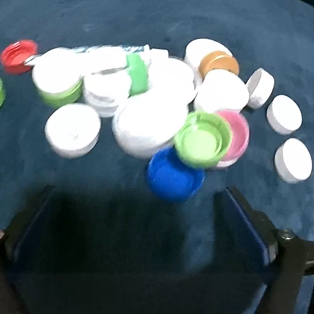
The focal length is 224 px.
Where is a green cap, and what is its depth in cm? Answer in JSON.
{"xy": [202, 139], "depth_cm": 11.9}
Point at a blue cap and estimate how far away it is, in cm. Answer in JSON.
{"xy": [174, 175], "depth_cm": 11.9}
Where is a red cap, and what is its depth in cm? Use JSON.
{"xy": [18, 56], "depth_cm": 14.7}
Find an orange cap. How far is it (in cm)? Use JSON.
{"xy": [217, 63], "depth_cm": 14.6}
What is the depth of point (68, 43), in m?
0.168
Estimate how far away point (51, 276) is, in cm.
9.0
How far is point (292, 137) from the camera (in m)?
0.152
